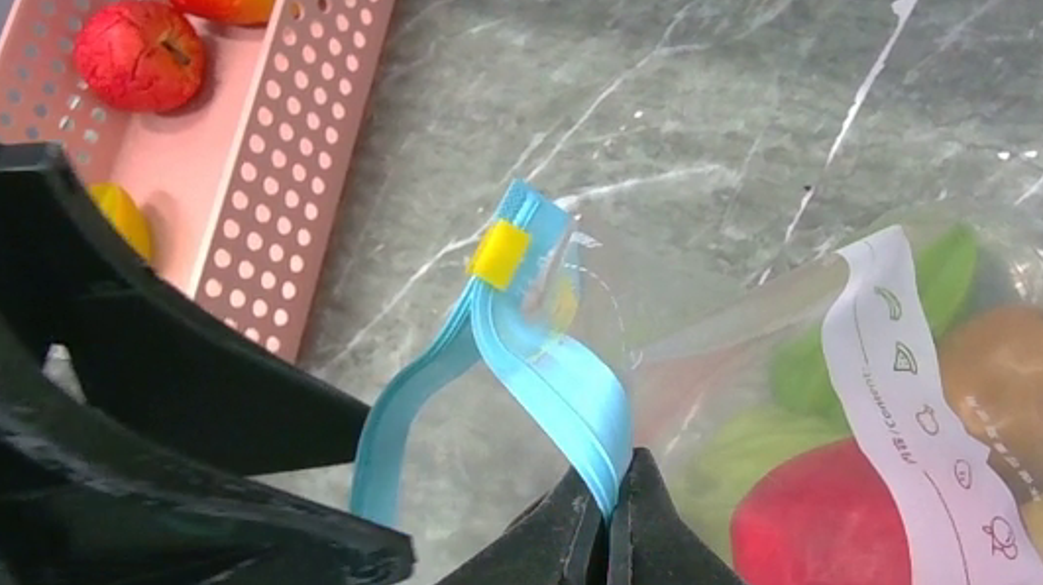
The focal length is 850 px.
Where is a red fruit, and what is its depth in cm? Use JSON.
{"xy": [140, 50], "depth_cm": 49.4}
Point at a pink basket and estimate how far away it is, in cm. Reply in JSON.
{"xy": [232, 167], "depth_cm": 39.6}
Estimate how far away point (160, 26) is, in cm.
50.3
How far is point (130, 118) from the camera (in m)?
0.553
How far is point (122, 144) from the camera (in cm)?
54.9
